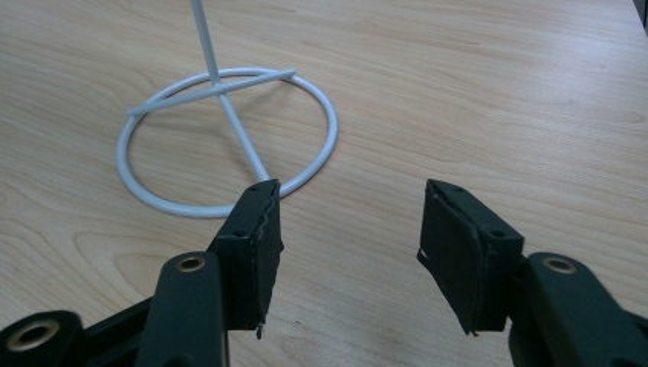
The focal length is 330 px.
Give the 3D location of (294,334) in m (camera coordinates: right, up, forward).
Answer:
(-0.012, -0.061, 0.134)

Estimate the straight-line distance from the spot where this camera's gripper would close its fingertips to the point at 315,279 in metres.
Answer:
0.053

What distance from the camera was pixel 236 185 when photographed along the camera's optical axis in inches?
7.24

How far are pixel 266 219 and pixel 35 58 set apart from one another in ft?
1.040

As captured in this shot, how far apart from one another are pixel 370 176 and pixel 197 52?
192 millimetres

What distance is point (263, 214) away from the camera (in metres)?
0.082

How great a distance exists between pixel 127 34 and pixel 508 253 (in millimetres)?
352

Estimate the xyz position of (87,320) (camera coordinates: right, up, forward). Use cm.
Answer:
(-9.8, -5.7, 13.6)

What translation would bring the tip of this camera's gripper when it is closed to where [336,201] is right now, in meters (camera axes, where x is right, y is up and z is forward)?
(-0.002, -0.003, 0.064)

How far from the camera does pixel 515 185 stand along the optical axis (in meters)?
0.182

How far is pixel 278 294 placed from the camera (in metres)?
0.144

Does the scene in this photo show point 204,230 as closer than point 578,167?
Yes

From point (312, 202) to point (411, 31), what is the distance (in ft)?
0.692

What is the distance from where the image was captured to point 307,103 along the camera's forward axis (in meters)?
0.231

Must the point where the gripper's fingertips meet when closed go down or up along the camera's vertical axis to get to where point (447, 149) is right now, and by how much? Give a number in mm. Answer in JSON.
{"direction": "up", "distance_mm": 27}

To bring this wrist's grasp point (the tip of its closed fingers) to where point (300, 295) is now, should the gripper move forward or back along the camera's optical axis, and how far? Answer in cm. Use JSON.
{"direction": "forward", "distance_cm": 3.1}

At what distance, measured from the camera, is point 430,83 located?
0.805 feet

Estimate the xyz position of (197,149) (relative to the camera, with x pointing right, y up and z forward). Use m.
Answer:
(-0.077, 0.021, 0.203)

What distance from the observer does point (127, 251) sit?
158 mm

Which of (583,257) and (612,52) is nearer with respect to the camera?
(583,257)

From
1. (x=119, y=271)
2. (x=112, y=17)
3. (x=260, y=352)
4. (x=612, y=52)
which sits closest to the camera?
(x=260, y=352)

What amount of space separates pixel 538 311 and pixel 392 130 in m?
0.164

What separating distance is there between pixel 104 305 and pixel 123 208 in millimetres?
52

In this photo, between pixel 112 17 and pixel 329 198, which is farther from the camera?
pixel 112 17

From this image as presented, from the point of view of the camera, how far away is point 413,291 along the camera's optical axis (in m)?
0.144

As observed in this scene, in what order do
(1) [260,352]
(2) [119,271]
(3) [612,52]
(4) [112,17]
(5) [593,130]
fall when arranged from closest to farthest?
(1) [260,352]
(2) [119,271]
(5) [593,130]
(3) [612,52]
(4) [112,17]

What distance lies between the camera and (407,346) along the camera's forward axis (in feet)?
0.427
